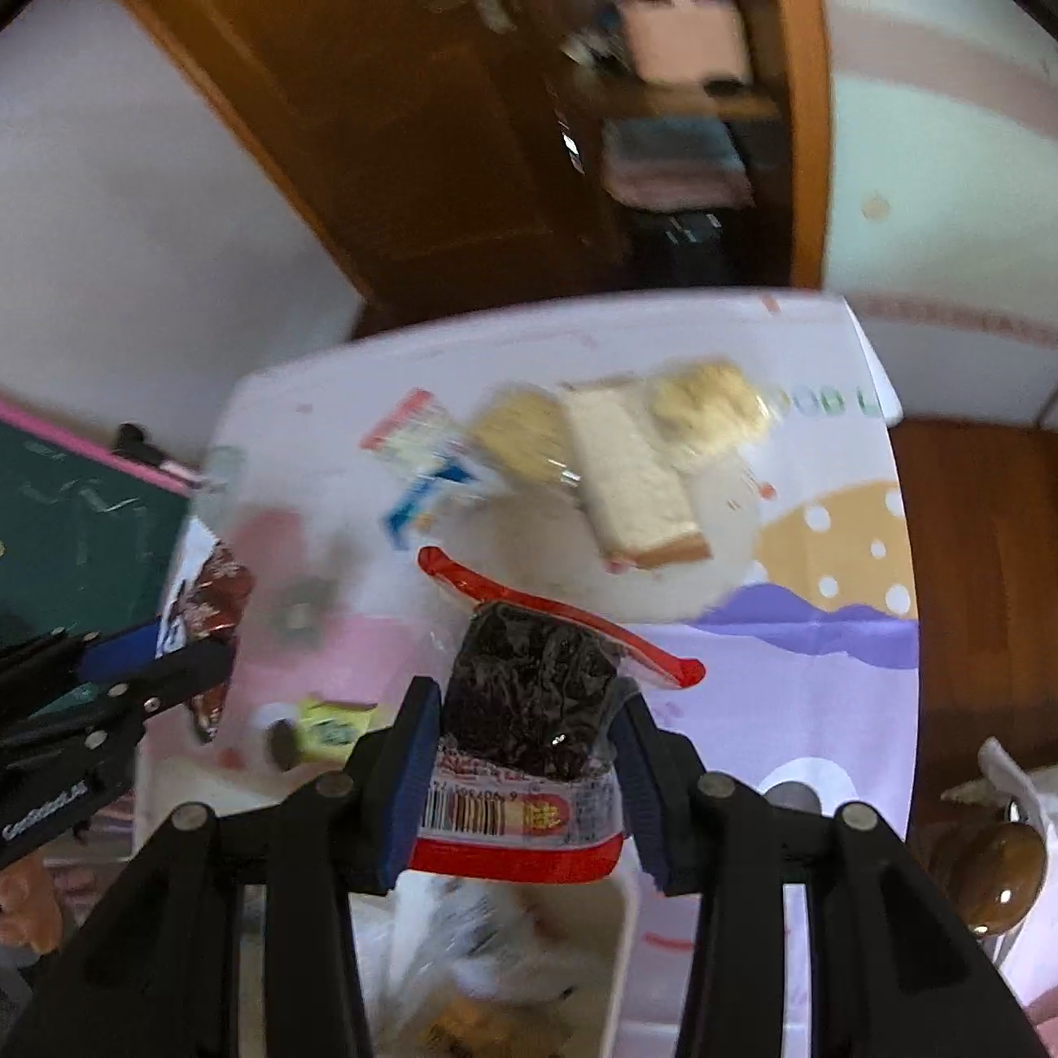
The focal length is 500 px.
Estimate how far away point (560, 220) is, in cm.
113.3
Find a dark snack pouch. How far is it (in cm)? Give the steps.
Location: (530, 709)
Endpoints: (453, 665), (607, 720)
Size in the image = sqrt((607 - 453)^2 + (720 - 665)^2) = 164 px
Actual size: about 3.8 cm
Depth = focal length * actual size / size in the image = 500 * 3.8 / 164 = 11.6 cm
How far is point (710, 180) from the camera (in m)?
0.682
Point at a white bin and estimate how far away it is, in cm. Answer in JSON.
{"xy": [623, 920], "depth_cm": 16.0}
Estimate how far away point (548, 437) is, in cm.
30.4
